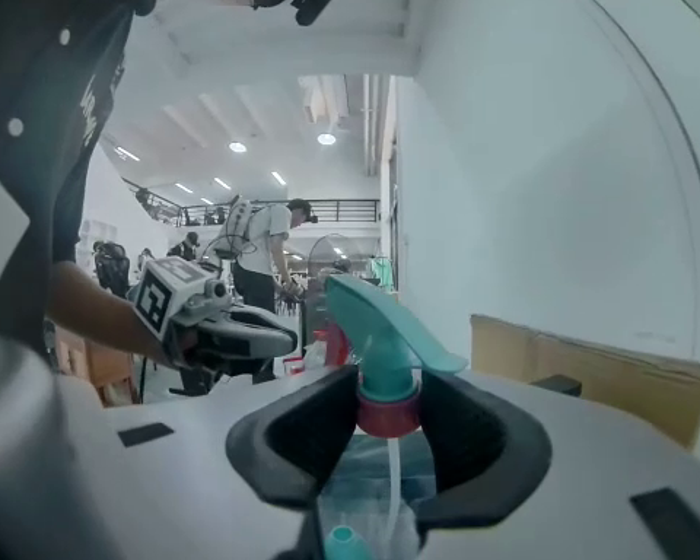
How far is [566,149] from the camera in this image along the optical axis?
22.5cm

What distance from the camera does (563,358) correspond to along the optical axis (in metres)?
0.25

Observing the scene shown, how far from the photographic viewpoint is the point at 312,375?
0.293 feet

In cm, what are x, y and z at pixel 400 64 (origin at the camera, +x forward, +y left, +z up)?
(111.3, -28.9, 151.2)

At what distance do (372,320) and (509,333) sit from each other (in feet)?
1.63

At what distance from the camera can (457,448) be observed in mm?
70

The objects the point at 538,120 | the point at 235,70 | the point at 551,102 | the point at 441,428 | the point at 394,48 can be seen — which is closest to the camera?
the point at 441,428

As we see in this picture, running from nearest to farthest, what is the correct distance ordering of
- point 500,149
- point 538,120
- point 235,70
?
point 538,120 → point 500,149 → point 235,70

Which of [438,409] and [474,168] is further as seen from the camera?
[474,168]

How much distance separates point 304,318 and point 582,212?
5.009 ft

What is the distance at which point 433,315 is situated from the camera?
3.728 feet

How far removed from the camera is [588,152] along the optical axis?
0.597ft

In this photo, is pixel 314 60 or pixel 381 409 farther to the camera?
pixel 314 60

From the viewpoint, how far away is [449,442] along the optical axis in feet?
0.24

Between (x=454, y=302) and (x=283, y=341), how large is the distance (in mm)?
764

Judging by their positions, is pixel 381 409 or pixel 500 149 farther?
pixel 500 149

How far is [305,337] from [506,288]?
1313 millimetres

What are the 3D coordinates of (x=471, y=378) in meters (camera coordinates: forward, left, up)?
(0.075, -0.045, -0.040)

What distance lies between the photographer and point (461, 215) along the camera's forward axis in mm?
722

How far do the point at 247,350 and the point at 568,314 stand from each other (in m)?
0.47

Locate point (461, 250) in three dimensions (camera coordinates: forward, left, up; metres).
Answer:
(0.744, -0.411, 0.106)

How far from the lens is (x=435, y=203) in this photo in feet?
3.43

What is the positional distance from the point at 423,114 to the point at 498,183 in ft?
3.48
